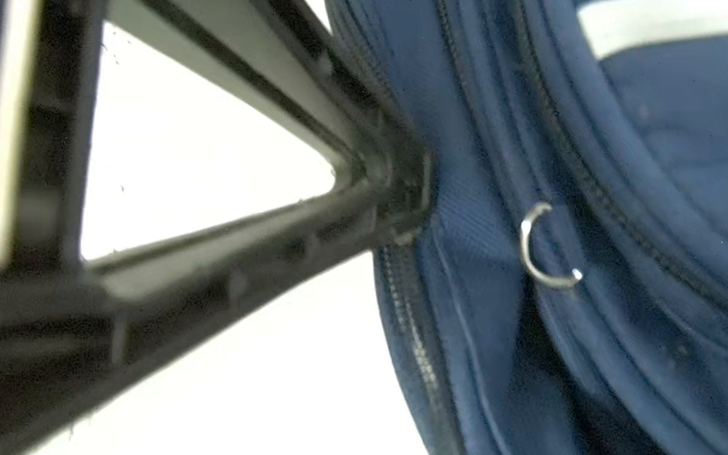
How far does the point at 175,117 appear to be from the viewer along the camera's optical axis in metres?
0.185

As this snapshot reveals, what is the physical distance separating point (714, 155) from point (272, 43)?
66 mm

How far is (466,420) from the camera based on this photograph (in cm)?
9.0

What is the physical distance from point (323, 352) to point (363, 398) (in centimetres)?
1.6

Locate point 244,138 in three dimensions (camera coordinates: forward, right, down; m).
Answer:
(0.172, -0.036, -0.026)

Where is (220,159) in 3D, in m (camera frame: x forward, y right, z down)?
(0.172, -0.043, -0.020)

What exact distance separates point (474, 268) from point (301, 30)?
0.165 ft

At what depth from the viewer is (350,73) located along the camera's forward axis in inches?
3.46

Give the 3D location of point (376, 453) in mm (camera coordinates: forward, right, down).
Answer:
(124, 4, 50)

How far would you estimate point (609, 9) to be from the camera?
7.9 centimetres

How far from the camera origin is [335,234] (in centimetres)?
8.6

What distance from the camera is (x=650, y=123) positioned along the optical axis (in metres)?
0.073

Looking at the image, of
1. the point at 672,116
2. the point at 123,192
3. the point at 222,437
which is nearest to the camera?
the point at 672,116

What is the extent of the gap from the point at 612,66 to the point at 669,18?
11mm

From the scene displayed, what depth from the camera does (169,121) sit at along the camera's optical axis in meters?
0.186

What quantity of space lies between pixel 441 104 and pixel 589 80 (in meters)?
0.038

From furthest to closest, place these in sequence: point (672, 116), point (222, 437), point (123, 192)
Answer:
point (123, 192) > point (222, 437) > point (672, 116)

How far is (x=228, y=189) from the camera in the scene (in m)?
0.167

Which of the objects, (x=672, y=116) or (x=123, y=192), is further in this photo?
(x=123, y=192)

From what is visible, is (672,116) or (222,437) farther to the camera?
(222,437)

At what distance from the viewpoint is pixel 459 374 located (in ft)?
0.307

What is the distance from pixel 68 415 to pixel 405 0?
9.4cm
